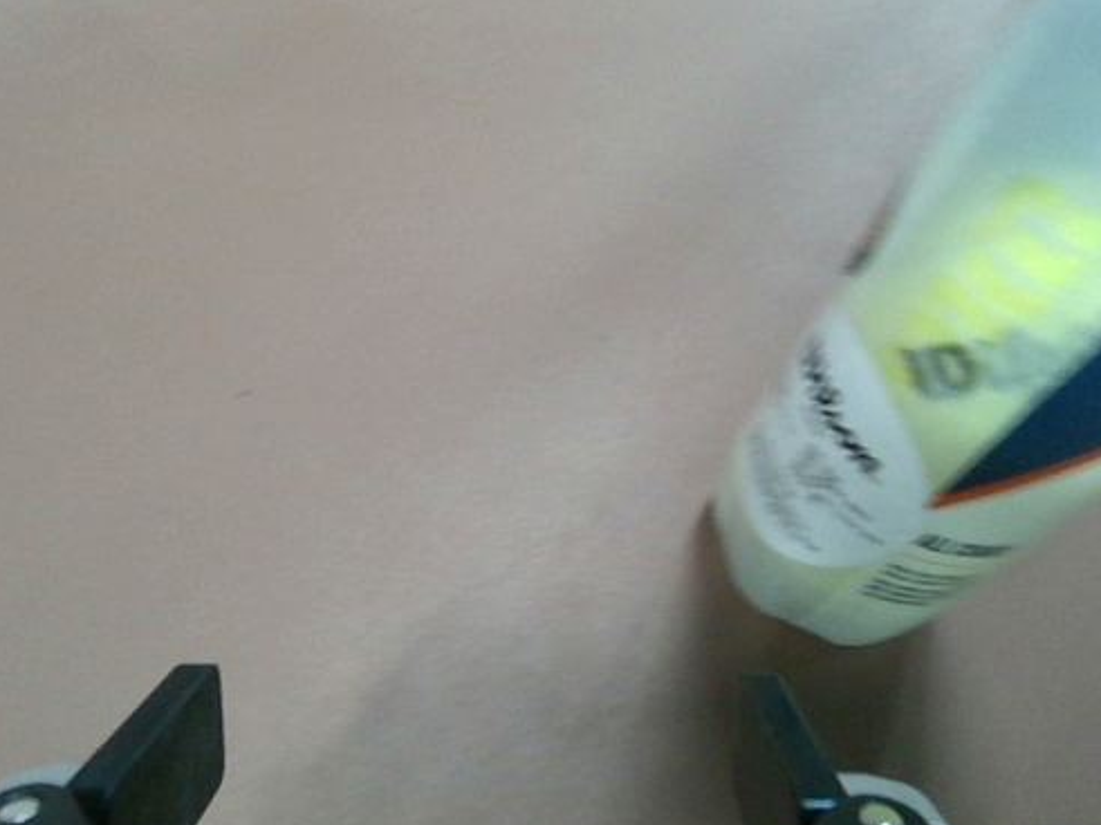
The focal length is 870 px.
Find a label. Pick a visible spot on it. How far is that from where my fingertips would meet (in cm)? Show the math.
Where the fingertips would meet: pixel (479, 723), depth ≈ 16.4 cm
Label: pixel (837, 485), depth ≈ 20.5 cm
Ahead = object depth − fingertip depth = 20.5 − 16.4 = 4.1 cm
Right of the fingertips ≈ 8.2 cm
Down from the fingertips ≈ -4.1 cm
Straight-line distance = √(ahead² + right² + down²) = √(4.1² + 8.2² + (-4.1)²) = 10.0 cm
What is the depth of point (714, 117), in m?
0.397
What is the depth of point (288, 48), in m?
0.378
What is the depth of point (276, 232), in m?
0.315
